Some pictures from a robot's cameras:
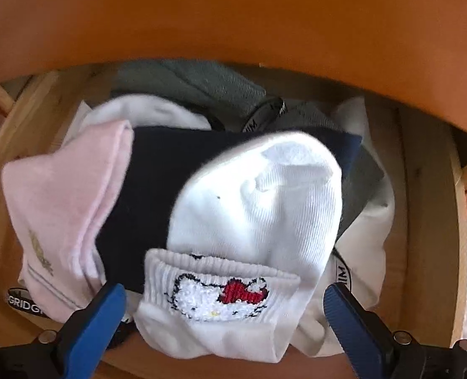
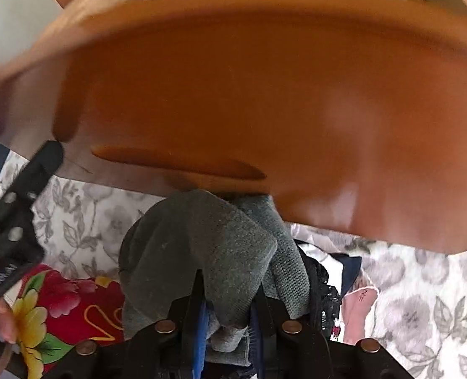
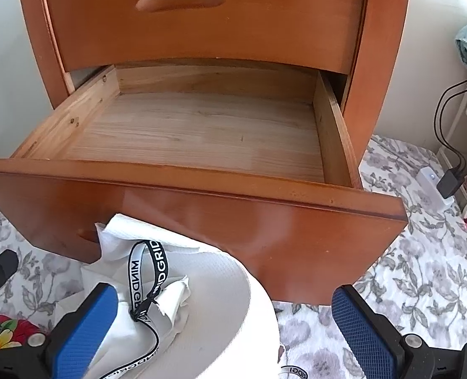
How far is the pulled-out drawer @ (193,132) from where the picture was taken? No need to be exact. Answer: 34 centimeters
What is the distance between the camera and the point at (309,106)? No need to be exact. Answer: 40 centimeters
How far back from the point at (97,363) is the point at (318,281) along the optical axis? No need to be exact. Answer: 5 centimeters
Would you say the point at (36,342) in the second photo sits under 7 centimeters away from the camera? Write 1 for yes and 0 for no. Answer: 0
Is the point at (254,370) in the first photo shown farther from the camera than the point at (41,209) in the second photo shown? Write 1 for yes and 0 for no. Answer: 0
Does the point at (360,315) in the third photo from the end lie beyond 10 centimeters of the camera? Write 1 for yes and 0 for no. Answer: 0
